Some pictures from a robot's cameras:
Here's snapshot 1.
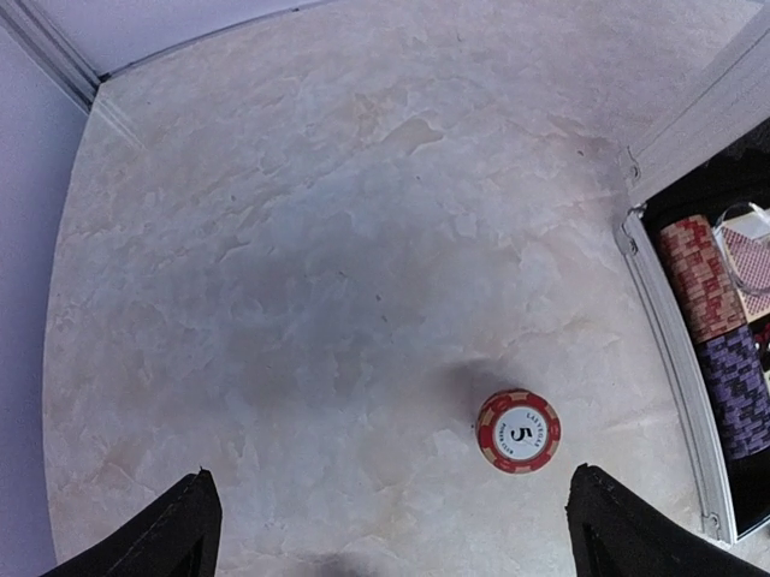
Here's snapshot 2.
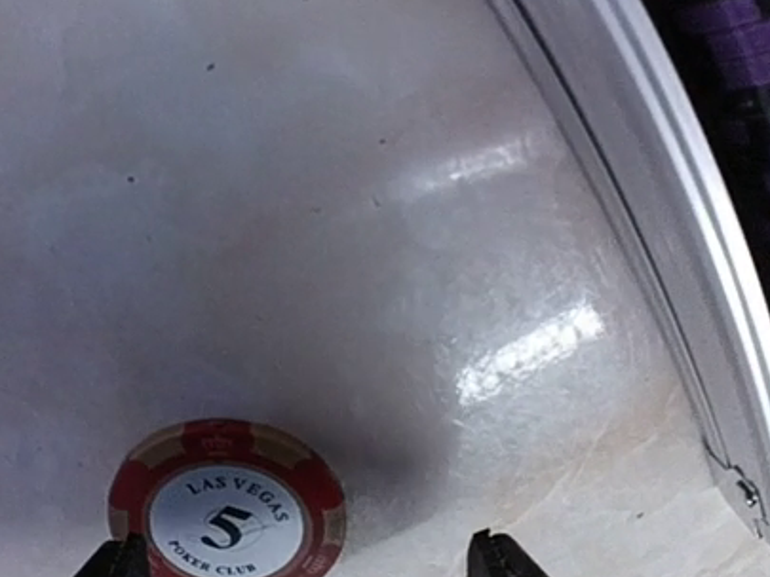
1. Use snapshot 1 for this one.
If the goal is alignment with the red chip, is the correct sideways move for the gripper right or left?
right
